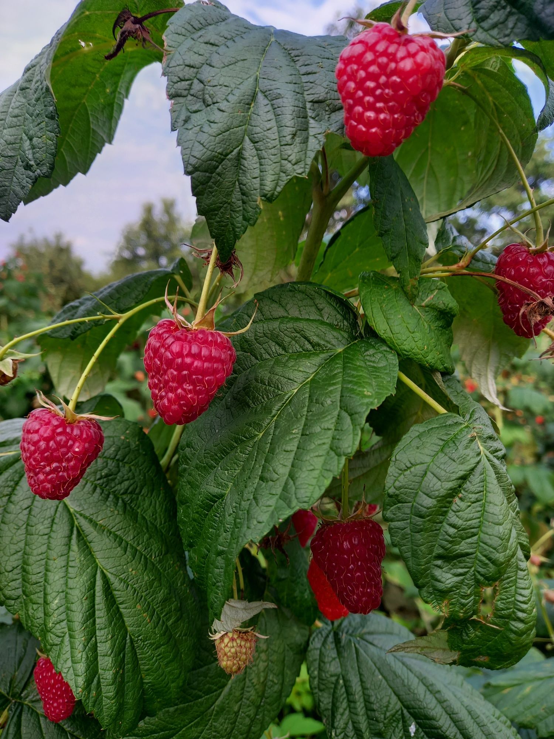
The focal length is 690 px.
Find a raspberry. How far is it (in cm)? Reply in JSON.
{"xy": [386, 86], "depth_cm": 13.0}
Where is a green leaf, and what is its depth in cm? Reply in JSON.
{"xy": [275, 425], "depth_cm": 15.3}
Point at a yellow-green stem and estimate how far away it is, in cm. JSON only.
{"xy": [207, 285], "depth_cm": 15.6}
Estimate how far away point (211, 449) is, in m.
0.161
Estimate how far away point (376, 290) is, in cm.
16.4
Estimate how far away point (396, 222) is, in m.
0.161
